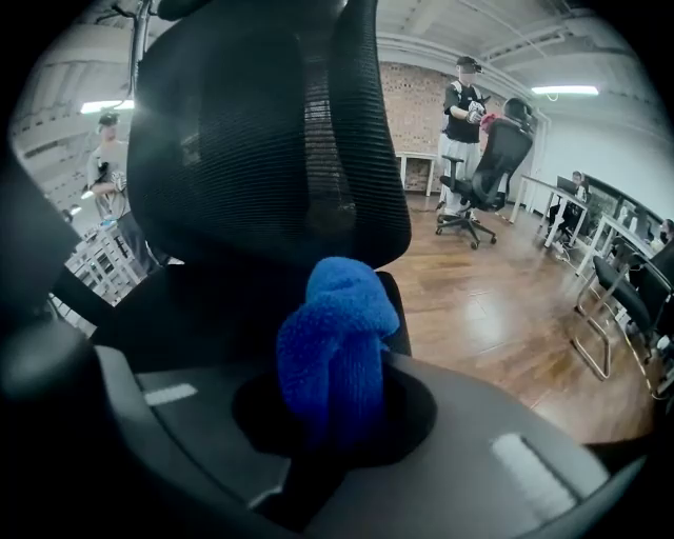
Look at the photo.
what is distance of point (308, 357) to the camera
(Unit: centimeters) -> 6.1
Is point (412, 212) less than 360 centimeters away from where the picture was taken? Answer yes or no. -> Yes.
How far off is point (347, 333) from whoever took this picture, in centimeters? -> 6.5
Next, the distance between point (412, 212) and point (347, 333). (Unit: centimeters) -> 206.4
